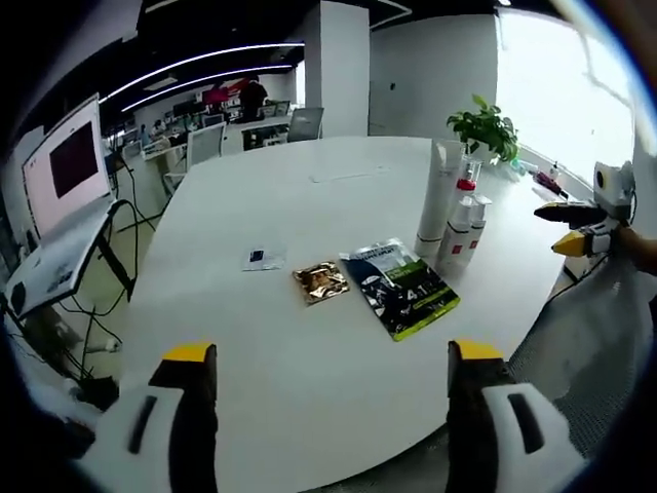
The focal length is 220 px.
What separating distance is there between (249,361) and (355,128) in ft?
10.47

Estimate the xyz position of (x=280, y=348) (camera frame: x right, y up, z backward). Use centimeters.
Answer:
(-5.8, -11.4, -21.8)

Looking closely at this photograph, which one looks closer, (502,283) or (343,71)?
(502,283)

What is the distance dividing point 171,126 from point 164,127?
6.63 inches

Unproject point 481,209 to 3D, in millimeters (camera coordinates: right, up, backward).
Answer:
(201, 50, -238)

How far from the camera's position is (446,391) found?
0.17m

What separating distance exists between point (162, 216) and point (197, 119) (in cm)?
407.4

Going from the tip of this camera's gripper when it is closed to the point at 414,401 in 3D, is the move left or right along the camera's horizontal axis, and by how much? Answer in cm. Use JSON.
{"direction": "right", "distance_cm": 8.5}

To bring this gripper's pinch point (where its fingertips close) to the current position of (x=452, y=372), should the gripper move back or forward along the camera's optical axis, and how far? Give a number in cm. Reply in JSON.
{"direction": "back", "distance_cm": 5.0}

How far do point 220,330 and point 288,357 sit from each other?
9.7cm

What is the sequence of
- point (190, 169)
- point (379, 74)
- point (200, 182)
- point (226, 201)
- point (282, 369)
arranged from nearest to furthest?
point (282, 369)
point (226, 201)
point (200, 182)
point (190, 169)
point (379, 74)

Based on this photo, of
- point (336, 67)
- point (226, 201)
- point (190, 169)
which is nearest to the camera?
point (226, 201)

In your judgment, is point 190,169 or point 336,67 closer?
point 190,169

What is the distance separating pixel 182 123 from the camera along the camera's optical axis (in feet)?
9.61

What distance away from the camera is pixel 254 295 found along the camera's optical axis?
0.28m

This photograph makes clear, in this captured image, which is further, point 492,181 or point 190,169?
point 190,169

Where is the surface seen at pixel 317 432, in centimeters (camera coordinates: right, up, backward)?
(-1.4, -17.3, -14.5)

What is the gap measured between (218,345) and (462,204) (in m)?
0.35

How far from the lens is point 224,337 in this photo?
0.22m

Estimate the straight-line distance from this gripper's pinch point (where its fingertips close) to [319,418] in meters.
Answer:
0.12

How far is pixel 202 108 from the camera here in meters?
3.04

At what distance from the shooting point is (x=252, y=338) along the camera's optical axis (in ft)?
0.74

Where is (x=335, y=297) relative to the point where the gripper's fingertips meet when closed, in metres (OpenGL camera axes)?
(0.006, -0.015, -0.151)

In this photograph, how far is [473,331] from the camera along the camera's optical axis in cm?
21.9

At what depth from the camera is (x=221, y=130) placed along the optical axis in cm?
146.0

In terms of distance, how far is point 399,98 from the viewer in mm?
2651

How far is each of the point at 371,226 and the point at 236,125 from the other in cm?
280.5
